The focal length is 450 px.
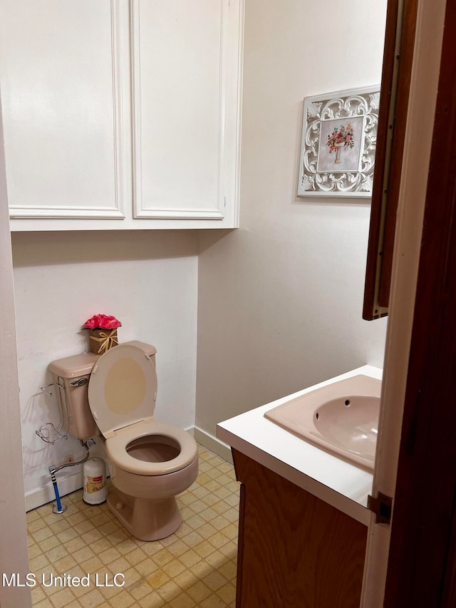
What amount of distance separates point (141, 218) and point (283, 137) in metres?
0.71

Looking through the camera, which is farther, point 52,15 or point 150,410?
point 150,410

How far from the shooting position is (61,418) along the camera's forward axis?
6.81ft

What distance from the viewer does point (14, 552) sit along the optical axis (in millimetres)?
1015

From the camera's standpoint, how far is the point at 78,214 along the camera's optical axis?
1.67 metres

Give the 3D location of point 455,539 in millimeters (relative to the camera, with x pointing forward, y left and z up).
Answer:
(492, -250, -258)

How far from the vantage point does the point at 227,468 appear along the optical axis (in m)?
2.47

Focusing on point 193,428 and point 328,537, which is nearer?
point 328,537

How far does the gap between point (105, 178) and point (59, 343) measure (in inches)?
31.2

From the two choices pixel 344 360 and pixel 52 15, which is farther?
pixel 344 360

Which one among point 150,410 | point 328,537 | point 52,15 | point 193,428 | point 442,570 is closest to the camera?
point 442,570

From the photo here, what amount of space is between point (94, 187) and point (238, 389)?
1.26 m

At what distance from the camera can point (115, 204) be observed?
1.78 metres

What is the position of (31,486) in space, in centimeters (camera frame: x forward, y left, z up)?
(207, 91, -84)

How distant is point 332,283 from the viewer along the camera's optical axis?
6.13 ft

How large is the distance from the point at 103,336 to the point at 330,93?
4.64 ft

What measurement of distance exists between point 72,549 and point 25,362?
2.65 feet

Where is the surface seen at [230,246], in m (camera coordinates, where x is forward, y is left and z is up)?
(2.30, -0.01, 0.30)

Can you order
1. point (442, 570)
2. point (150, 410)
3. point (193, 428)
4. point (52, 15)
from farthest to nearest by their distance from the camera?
point (193, 428)
point (150, 410)
point (52, 15)
point (442, 570)

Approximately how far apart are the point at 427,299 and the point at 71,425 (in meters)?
1.87

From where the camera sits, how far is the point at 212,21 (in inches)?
76.5

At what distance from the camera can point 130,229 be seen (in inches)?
72.6

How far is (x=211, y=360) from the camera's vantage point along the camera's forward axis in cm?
254
